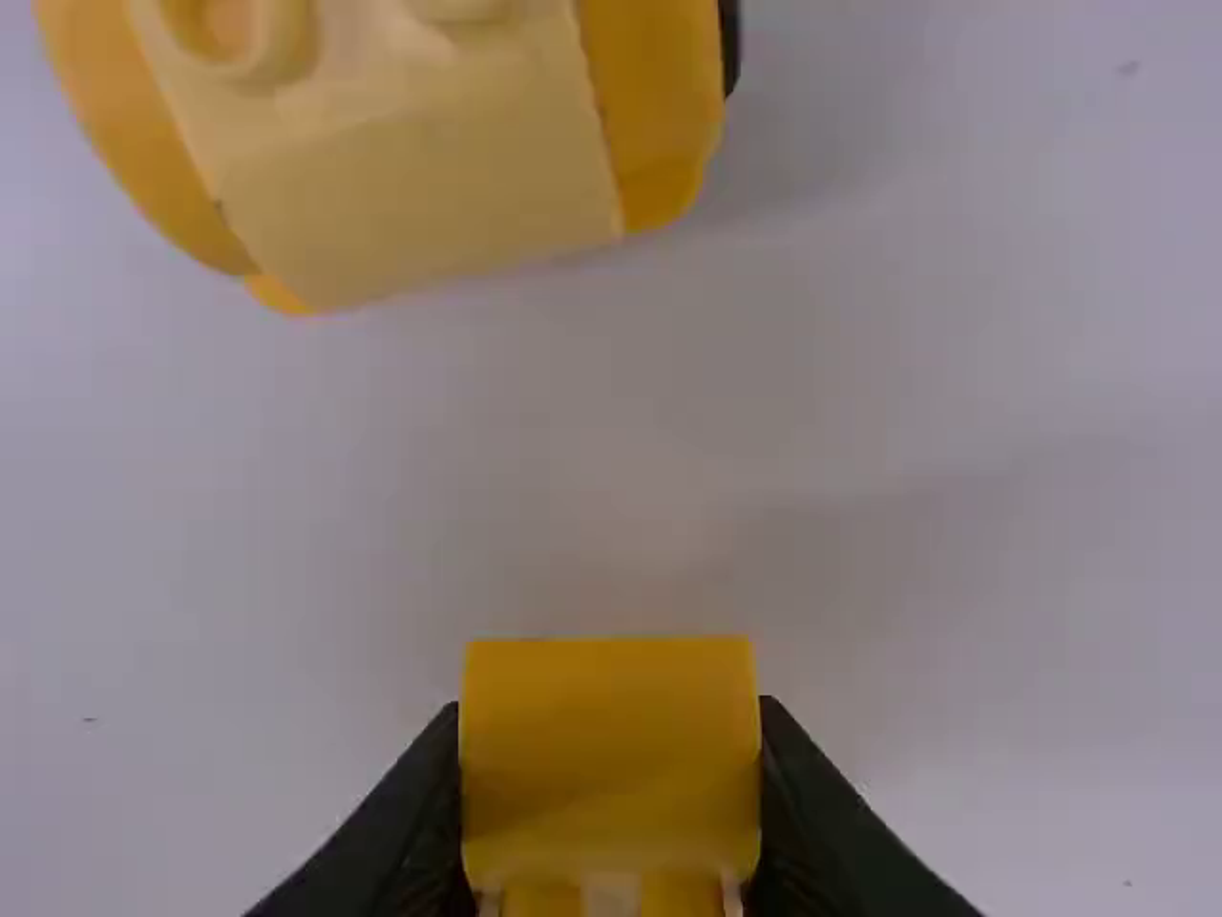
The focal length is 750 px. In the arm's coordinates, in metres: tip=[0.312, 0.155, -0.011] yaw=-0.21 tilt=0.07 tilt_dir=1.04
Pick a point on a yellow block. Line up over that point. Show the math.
Yellow block: at (611, 755)
Where the gripper would land: (618, 742)
Gap right in the picture ≈ 0.000 m
Gap up in the picture ≈ 0.010 m
Picture right, in the arm's axes = (cos(yaw), sin(yaw)) = (cos(-0.21), sin(-0.21)) = (0.978, -0.208)
Picture up, in the arm's axes = (-sin(yaw), cos(yaw)) = (0.208, 0.978)
Move = gap right · picture right + gap up · picture up = 0.000 · (0.978, -0.208) + 0.010 · (0.208, 0.978) = (0.002, 0.010) m
New position = tip + move = (0.312, 0.155) + (0.002, 0.010) = (0.314, 0.165) m
Distance to move = √(0.002² + 0.010²) = 0.010 m
Already lined up (within 0.02 m)? 0.010 < 0.02, so yes
